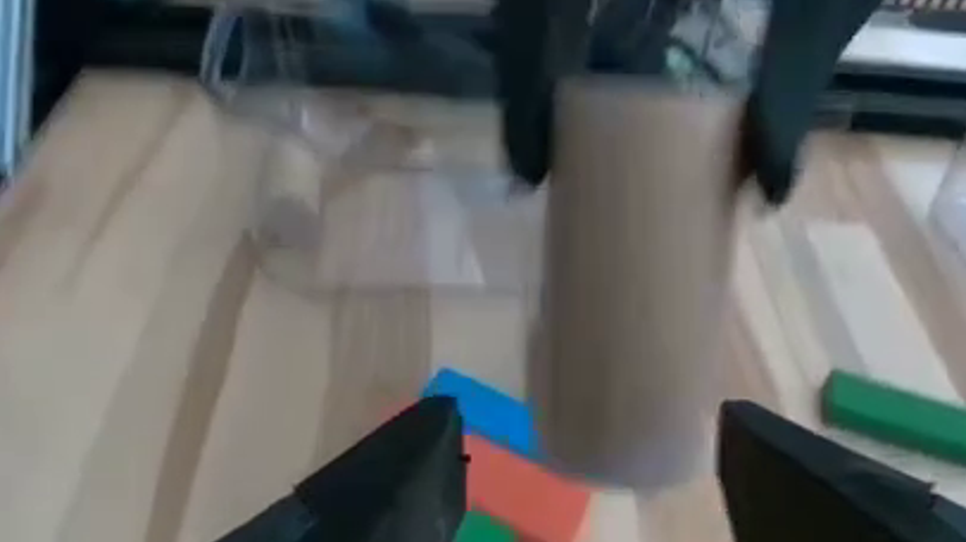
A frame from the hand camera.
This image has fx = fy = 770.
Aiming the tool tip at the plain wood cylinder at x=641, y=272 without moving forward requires 0.7 cm to the right and 2.0 cm up.
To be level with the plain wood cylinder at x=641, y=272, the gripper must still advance 1.0 cm.
